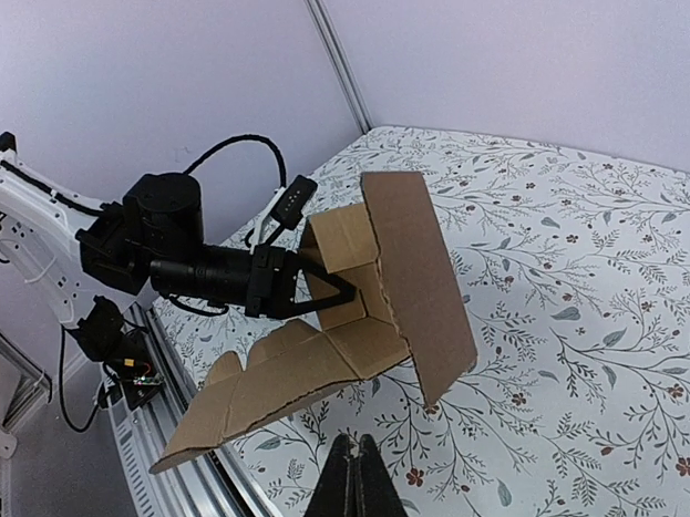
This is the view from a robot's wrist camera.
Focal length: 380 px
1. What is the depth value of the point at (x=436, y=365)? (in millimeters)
Approximately 134 mm
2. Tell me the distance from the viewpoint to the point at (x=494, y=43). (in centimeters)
Approximately 56.1 cm
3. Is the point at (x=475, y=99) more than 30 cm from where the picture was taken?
Yes
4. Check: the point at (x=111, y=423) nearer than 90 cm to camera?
Yes
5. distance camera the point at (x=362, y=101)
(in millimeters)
Approximately 940 mm
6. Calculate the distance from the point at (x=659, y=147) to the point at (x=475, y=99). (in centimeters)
Approximately 37.0 cm
